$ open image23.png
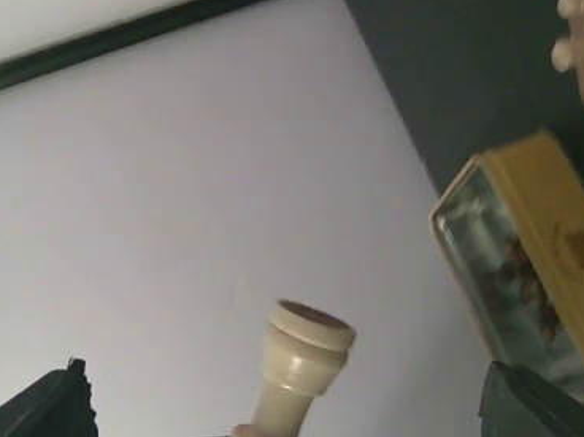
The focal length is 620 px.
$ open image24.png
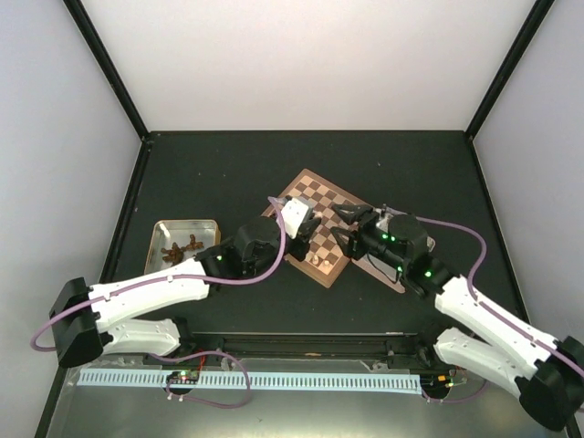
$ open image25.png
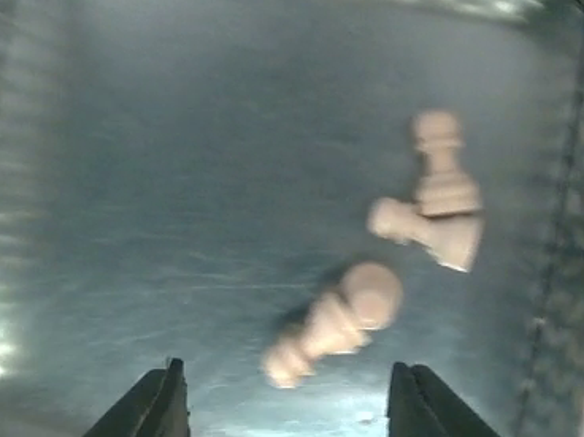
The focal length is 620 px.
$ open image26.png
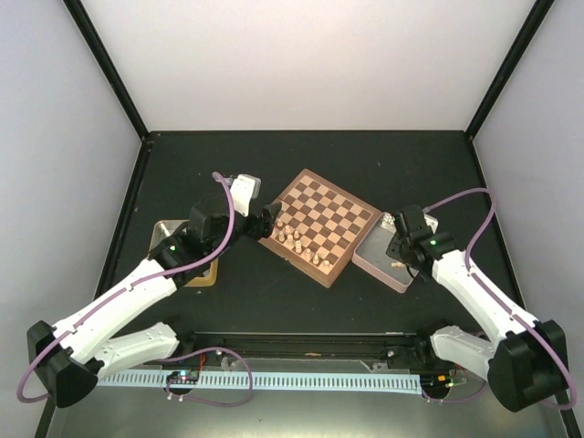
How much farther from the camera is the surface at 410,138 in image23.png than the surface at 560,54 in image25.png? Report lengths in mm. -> 653
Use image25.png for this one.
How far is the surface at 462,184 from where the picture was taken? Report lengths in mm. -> 159
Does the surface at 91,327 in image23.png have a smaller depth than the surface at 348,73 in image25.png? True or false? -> False.
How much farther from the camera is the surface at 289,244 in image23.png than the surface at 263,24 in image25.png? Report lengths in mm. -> 612
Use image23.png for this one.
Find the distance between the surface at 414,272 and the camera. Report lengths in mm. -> 777
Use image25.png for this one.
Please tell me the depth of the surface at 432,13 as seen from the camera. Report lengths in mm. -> 172
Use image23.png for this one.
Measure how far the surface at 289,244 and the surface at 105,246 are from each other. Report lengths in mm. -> 235
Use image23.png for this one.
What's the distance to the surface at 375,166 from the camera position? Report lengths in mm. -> 812
